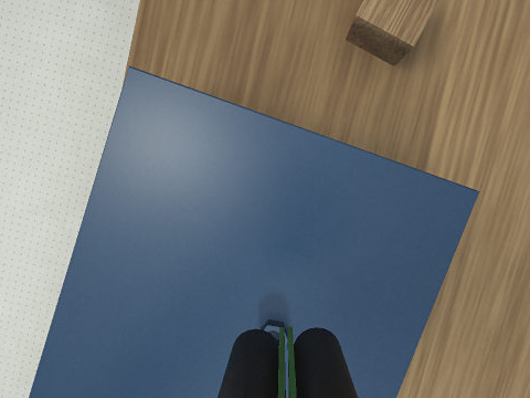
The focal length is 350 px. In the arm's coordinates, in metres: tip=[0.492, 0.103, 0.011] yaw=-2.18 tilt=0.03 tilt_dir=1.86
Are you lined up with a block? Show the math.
Block: pixel (390, 27)
Where the gripper would land: (288, 284)
Gap right in the picture ≈ 0.058 m
Gap up in the picture ≈ 0.132 m
Picture right, in the arm's axes = (cos(yaw), sin(yaw)) = (cos(-2.18), sin(-2.18)) = (-0.572, -0.820)
Picture up, in the arm's axes = (-sin(yaw), cos(yaw)) = (0.820, -0.572)
Move = gap right * picture right + gap up * picture up = 0.058 * (-0.572, -0.820) + 0.132 * (0.820, -0.572) = (0.075, -0.123) m
New position = tip + move = (0.492, 0.103) + (0.075, -0.123) = (0.567, -0.020) m
Length of the move = sqrt(0.075^2 + (-0.123)^2) = 0.144 m
Lined up (within 0.02 m)? 0.144 >= 0.02, so no
